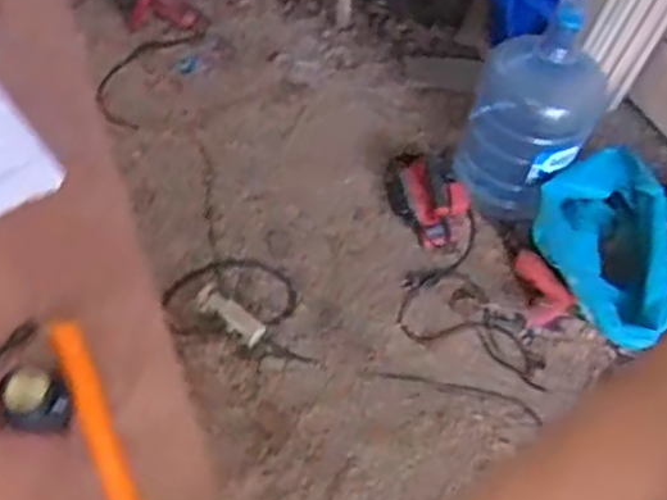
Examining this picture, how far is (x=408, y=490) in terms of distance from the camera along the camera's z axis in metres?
1.556

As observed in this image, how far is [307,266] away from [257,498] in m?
0.569

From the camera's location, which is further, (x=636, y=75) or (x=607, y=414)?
(x=636, y=75)

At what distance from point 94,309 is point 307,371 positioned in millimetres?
902

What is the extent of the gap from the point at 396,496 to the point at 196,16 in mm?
1489

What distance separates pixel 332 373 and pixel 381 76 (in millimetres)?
909

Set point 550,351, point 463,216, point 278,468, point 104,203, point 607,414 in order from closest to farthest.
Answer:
point 607,414
point 104,203
point 278,468
point 550,351
point 463,216

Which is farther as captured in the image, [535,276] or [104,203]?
[535,276]

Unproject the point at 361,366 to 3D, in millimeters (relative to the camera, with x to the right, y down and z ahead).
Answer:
(57, 248, 1709)

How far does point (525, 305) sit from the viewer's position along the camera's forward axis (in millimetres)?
1750

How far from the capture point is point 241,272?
5.922ft

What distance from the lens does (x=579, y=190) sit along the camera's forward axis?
5.827ft

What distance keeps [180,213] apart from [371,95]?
0.647 meters

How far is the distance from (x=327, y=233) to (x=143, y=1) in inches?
40.23

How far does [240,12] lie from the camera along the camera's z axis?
256.6 cm

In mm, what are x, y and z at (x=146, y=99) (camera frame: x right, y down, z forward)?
(-516, -415, 2185)

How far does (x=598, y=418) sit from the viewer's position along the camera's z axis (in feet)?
1.553

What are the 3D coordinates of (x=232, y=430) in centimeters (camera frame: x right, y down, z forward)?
(-20.0, 35.6, 156.8)

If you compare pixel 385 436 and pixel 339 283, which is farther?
pixel 339 283

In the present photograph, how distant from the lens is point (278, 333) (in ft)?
5.682

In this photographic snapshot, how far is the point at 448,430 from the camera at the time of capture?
5.337 feet

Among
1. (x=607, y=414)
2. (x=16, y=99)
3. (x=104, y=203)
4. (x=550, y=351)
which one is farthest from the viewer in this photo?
(x=550, y=351)

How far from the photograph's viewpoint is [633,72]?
184.9 centimetres
